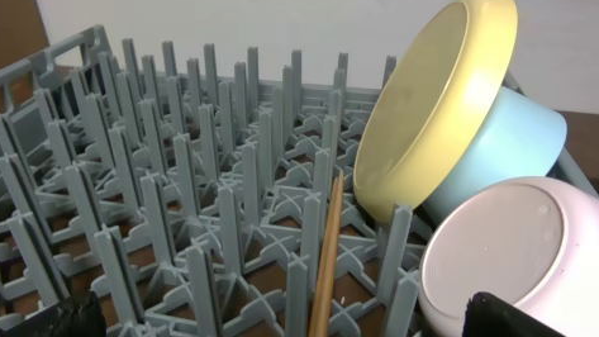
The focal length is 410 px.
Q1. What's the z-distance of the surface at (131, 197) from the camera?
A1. 13.7 in

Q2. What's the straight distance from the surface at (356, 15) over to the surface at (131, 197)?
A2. 15.0 in

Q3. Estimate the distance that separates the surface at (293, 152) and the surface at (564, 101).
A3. 15.7 in

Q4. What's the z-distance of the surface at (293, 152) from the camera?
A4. 17.4 in

